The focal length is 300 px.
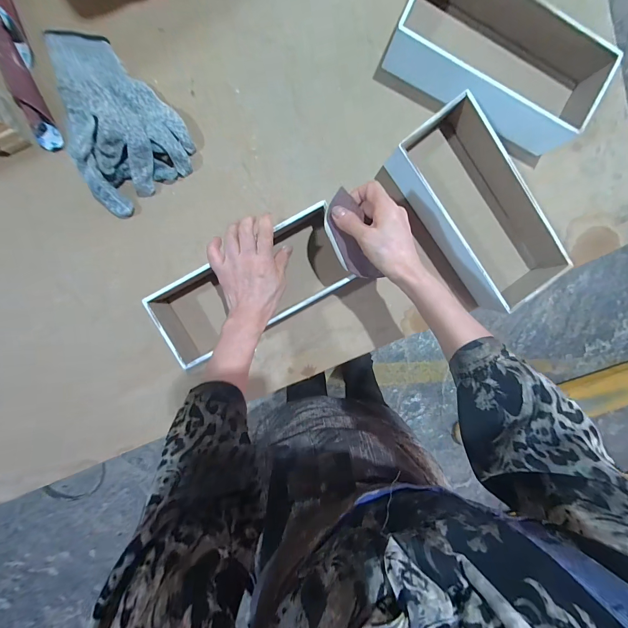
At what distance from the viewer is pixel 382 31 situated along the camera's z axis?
400 millimetres

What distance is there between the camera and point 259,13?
388mm

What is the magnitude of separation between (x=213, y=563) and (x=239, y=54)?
0.547m

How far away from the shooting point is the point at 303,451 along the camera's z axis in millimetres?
486

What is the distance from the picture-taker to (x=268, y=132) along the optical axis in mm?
414

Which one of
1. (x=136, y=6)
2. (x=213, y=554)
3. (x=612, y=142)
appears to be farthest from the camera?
(x=612, y=142)

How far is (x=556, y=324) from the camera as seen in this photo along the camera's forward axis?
1.248 meters

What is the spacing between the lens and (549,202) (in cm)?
44.9

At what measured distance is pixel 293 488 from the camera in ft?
1.383

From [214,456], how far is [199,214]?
321mm

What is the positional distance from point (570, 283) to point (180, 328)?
1452 millimetres

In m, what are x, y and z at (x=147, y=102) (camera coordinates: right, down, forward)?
(-0.215, -0.273, 0.388)

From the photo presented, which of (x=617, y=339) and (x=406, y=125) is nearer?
(x=406, y=125)

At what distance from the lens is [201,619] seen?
0.567ft

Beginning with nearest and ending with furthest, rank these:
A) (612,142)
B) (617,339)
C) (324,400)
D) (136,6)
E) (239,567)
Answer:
(239,567) → (136,6) → (612,142) → (324,400) → (617,339)

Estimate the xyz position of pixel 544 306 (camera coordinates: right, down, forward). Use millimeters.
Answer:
(947, -32, 1235)

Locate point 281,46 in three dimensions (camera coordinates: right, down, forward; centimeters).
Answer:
(-4.3, -35.4, 39.7)

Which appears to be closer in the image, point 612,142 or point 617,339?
point 612,142

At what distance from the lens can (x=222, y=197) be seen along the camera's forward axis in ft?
1.390

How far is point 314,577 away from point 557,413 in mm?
230

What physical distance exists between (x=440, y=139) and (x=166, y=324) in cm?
45.3

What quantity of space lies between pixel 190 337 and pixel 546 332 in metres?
1.404
